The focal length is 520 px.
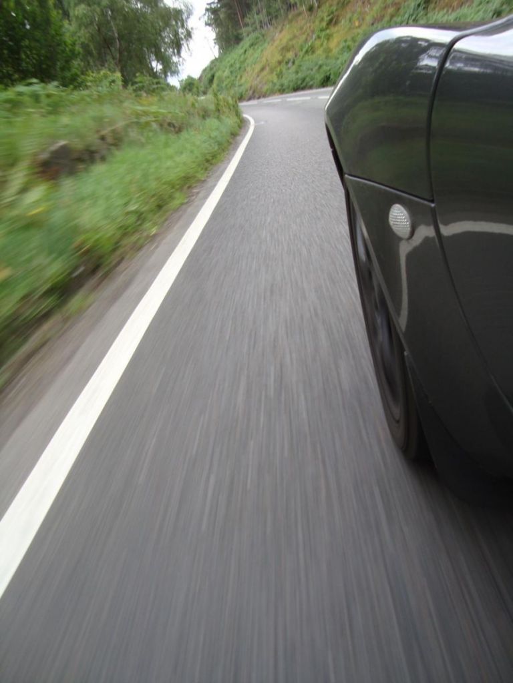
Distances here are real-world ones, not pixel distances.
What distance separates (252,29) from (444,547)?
76.3 metres

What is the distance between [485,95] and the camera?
0.94m

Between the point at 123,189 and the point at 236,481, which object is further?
the point at 123,189

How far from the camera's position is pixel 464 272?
1.03 metres

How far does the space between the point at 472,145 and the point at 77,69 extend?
57.6 feet

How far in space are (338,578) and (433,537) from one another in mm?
298

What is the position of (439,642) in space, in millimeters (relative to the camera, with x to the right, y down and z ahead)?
(423, 698, 1212)

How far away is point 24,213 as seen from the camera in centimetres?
482

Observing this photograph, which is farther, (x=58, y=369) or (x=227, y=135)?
(x=227, y=135)

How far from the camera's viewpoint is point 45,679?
1.31 metres

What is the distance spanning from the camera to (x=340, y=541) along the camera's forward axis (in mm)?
1525

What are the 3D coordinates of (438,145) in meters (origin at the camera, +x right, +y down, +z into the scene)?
(0.37, -0.40, 1.06)

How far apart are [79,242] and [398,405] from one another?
3.72 meters

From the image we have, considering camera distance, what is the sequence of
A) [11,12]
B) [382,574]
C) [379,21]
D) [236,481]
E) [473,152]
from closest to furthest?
[473,152], [382,574], [236,481], [11,12], [379,21]

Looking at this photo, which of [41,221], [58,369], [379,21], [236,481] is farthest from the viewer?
[379,21]

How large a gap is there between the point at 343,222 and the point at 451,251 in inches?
151

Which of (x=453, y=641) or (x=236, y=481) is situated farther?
(x=236, y=481)

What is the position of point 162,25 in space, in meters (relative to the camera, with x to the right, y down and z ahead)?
(-4.54, -15.33, 25.33)

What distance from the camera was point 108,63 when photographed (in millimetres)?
25531

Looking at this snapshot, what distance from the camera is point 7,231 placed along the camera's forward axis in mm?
4367

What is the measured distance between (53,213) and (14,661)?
4296 millimetres

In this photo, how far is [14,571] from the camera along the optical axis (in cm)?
168

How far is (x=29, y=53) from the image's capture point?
1361 cm
